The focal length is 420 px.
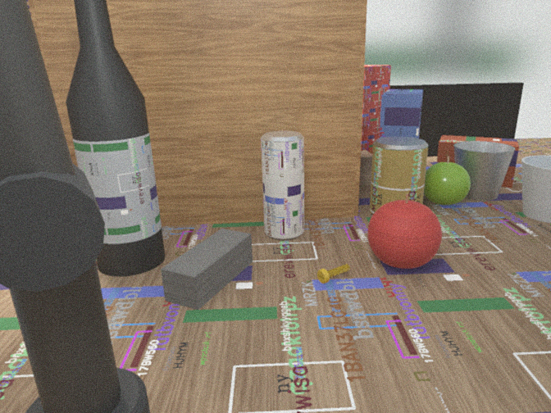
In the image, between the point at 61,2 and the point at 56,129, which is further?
the point at 61,2

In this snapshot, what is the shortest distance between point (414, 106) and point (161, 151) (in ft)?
1.24

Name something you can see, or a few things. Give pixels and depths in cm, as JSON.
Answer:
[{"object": "bolt", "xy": [328, 274], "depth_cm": 43.2}, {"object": "can", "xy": [283, 184], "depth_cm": 51.2}]

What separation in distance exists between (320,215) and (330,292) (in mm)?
201

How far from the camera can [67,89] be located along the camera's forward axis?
0.53 meters

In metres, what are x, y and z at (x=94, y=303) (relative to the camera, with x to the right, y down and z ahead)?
(-0.095, 0.051, 0.224)

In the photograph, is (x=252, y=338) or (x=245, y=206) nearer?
(x=252, y=338)

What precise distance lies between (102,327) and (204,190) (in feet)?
1.20

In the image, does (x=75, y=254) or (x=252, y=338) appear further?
(x=252, y=338)

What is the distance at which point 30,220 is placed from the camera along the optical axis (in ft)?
0.60

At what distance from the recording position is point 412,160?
55.0cm

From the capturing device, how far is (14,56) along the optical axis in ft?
0.57

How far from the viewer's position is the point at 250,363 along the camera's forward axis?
0.33 meters

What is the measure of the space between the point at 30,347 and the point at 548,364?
0.35 metres

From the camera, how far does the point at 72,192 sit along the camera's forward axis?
0.614 feet

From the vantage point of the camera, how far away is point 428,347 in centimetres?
34.0

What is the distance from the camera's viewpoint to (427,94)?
1.06 meters

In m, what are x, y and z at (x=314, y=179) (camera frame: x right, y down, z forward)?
(0.055, -0.039, 0.589)
